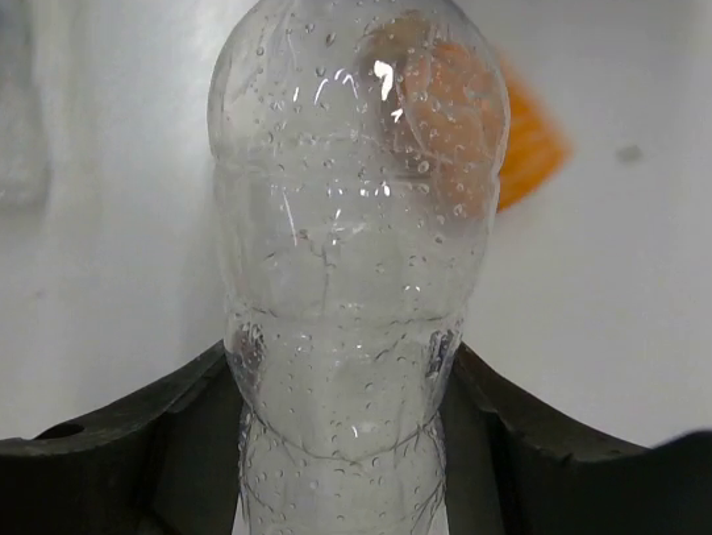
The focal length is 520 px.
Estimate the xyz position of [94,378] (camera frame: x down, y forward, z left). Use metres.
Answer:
(0.054, 0.251, 0.127)

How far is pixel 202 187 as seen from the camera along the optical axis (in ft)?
0.845

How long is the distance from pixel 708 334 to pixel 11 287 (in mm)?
435

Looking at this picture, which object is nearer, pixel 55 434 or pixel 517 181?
pixel 55 434

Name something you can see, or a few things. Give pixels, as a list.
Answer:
- clear unlabelled bottle (353, 291)

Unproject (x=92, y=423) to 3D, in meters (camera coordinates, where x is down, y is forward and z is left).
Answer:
(0.024, 0.079, 0.040)

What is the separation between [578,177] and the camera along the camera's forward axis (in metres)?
0.321

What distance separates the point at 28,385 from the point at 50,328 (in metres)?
0.029

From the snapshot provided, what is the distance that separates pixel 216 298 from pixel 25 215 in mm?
93

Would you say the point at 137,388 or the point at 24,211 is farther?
the point at 137,388

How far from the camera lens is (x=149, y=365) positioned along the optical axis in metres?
0.258

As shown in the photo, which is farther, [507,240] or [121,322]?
[507,240]

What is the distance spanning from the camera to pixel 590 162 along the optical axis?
0.323 meters

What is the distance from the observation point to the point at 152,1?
24.4 centimetres

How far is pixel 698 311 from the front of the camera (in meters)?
0.360

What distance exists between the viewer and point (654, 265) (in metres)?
0.345

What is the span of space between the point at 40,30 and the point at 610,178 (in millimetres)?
323

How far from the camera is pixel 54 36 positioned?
0.234 meters
